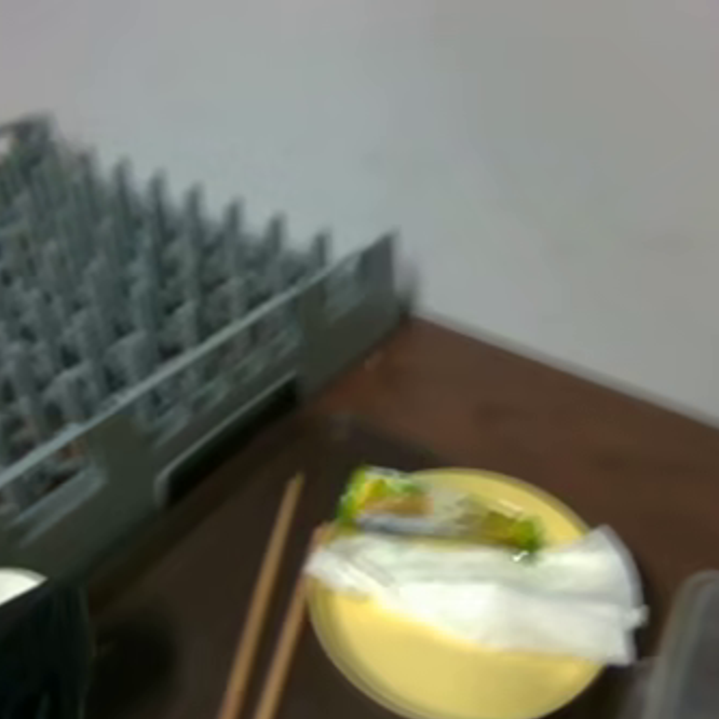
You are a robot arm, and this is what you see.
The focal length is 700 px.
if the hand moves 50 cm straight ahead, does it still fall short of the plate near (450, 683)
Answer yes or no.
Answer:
No.
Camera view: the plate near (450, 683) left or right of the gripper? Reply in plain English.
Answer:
For the plate near (450, 683), it's right.
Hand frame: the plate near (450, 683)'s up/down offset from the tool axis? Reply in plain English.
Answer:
Go 24.4 cm down.
